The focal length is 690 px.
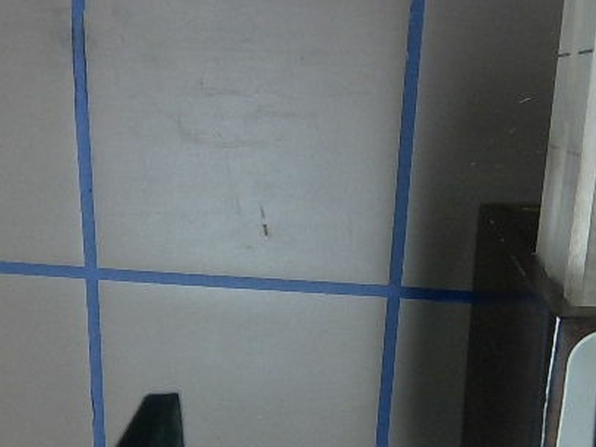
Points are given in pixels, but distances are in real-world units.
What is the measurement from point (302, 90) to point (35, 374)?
32.1 cm

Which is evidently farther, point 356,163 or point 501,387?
point 356,163

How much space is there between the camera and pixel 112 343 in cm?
56.2

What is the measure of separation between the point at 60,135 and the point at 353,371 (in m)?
0.29

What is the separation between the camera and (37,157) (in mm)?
527

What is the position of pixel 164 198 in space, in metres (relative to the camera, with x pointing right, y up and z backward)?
(-0.100, 0.019, -0.525)

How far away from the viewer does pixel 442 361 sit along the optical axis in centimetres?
53.6

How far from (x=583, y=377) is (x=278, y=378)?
302 millimetres

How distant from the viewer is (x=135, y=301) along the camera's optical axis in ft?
1.80

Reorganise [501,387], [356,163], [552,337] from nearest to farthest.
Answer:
[552,337] → [501,387] → [356,163]

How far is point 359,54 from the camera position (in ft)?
1.58

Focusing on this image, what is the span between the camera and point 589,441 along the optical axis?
0.29m

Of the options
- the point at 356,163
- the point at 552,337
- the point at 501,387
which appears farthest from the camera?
the point at 356,163

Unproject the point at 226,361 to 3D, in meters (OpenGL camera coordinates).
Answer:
(-0.058, -0.111, -0.556)

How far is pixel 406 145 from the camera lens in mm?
495

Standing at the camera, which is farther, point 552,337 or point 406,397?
point 406,397

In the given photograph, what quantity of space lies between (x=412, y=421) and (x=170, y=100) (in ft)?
1.03

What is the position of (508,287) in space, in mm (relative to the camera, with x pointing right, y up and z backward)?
(122, -37, -390)

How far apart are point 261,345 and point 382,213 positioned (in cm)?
14.5

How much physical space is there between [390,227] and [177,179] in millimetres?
163

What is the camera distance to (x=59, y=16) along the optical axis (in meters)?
0.50

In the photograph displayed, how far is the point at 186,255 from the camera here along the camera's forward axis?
535 mm
